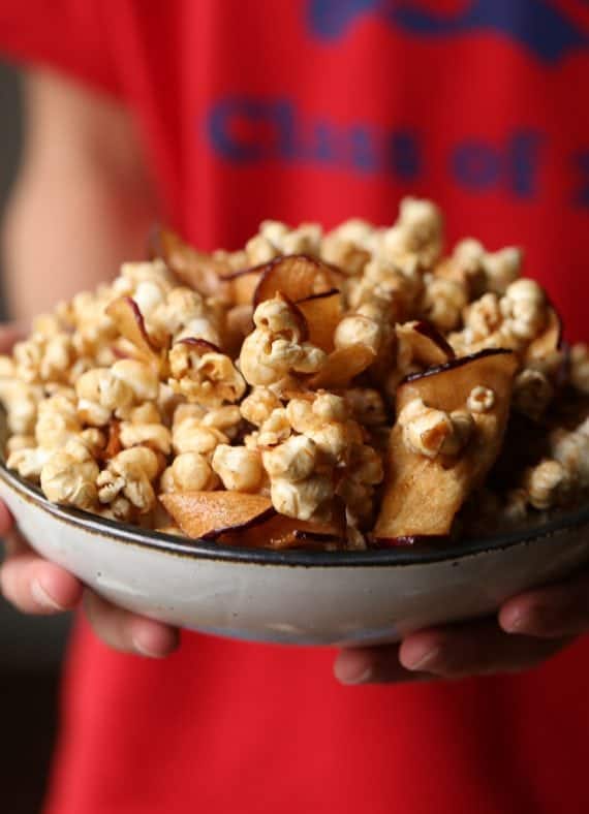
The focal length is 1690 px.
The range from the camera to the apple slice with red skin at pixel <443, 475> is 55 centimetres.
The longest visible dimension of the apple slice with red skin at pixel <443, 475> is 7 centimetres.
Between the piece of caramel popcorn at pixel <277, 345> and the apple slice with red skin at pixel <443, 475>, the distance is 7 centimetres.
The breadth of the piece of caramel popcorn at pixel <277, 345> is about 3 centimetres.
The estimated width of the apple slice with red skin at pixel <443, 475> is 3 centimetres.
Along the camera's viewing axis, the piece of caramel popcorn at pixel <277, 345> is 54 centimetres out.
